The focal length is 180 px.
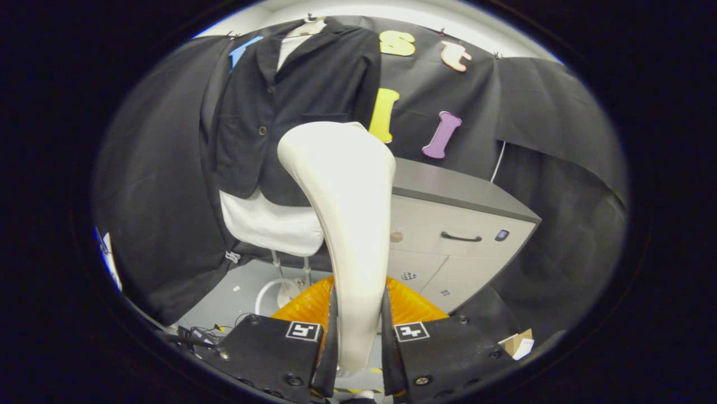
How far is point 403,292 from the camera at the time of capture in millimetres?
111

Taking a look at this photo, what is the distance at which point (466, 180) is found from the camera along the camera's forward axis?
1.653 ft

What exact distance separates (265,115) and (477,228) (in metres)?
0.56

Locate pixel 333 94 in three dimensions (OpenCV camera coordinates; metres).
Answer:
(-0.065, -0.288, 0.323)

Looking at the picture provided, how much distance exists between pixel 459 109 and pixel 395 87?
1.146ft

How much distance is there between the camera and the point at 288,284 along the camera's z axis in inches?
35.45

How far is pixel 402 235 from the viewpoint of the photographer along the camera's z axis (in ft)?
1.25

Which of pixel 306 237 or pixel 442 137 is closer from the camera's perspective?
pixel 306 237

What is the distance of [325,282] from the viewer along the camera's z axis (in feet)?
0.41

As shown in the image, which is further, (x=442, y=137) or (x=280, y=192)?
(x=442, y=137)

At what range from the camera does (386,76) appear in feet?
2.05

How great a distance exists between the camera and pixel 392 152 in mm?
860

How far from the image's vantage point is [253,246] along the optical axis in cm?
131.0

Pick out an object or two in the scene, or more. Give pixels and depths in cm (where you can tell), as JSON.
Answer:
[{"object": "grey cabinet", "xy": [448, 224], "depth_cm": 35.8}, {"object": "dark blazer", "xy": [297, 95], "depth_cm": 31.1}, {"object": "white shirt", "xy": [269, 221], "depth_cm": 42.9}, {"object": "cream-white garment steamer", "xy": [344, 213]}]

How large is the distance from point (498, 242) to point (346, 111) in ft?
1.73

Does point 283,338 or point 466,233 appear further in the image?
point 466,233

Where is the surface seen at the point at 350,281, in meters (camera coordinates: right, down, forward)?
(-0.007, 0.053, 0.108)

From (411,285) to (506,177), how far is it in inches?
32.44
